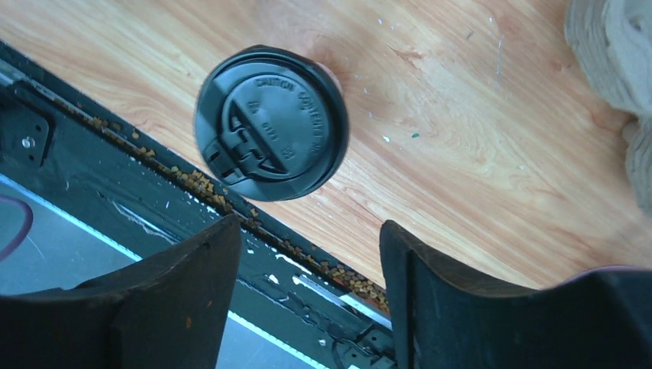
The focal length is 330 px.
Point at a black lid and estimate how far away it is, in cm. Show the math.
Position in the image: (270, 114)
Endpoints: (198, 97), (344, 153)
Span in pixels = sqrt((344 - 198)^2 + (153 - 97)^2) = 156 px
Actual span ≈ 8.5 cm
Distance = focal length * actual span / span in pixels = 330 * 8.5 / 156 = 18.0 cm
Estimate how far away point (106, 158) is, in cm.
35.1
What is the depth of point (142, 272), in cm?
8.3
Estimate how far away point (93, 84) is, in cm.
31.8
